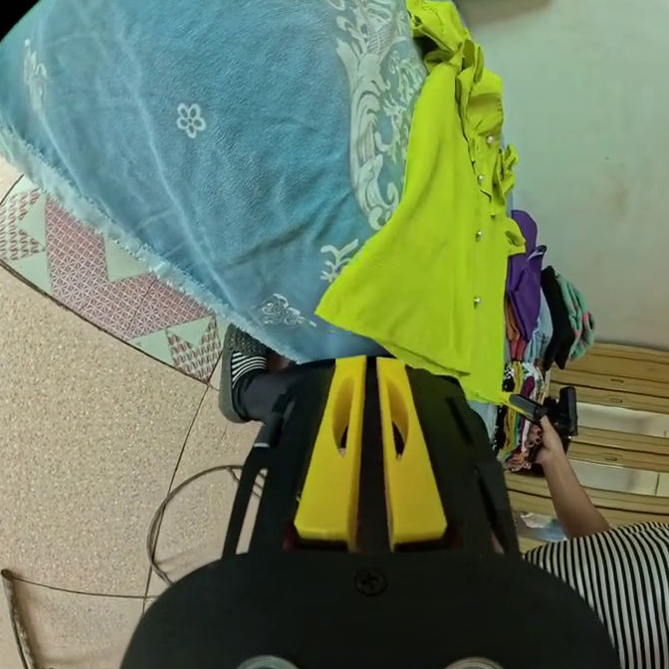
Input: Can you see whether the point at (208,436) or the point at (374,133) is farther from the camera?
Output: The point at (208,436)
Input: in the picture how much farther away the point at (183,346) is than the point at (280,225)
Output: 38.5 centimeters
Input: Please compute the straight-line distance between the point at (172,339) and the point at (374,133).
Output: 55.3 centimeters
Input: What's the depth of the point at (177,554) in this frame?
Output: 51.5 centimeters
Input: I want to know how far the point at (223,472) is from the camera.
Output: 64.2 centimeters
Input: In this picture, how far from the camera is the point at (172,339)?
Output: 55.2 centimeters
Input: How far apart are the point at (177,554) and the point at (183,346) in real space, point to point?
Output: 52.7 centimeters
